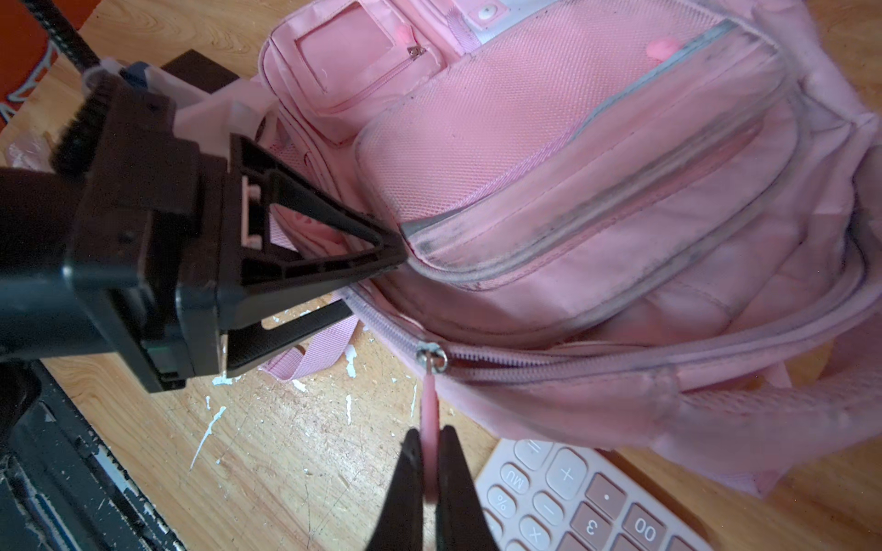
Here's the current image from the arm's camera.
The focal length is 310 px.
Keeping the gripper fixed, to line up with it the pink calculator would have to be pushed in this view to the left.
The vertical direction in the image that takes the gripper toward the pink calculator is down.
The vertical direction in the image that takes the gripper away from the bag at <620, 191> is down.
The gripper backs away from the bag at <620, 191> by moving to the left.
